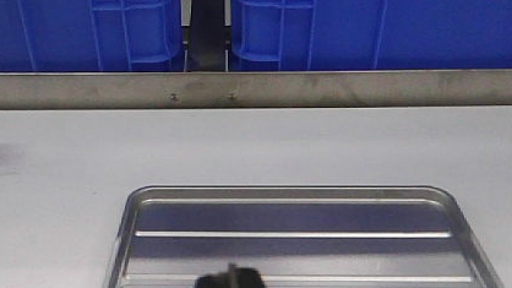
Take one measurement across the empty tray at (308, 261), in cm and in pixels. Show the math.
Actual span ≈ 24.1 cm
Edge pixels: (109, 264), (491, 264)
Apparent span = 491 - 109 = 382 px
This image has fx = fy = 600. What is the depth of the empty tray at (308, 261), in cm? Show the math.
Distance = focal length * actual span / apparent span = 600 * 24.1 / 382 = 37.9 cm
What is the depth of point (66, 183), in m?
0.48
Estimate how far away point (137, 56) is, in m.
0.59
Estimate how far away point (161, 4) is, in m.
0.56
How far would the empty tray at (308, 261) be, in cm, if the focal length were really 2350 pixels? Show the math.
Distance = focal length * actual span / apparent span = 2350 * 24.1 / 382 = 148.3 cm
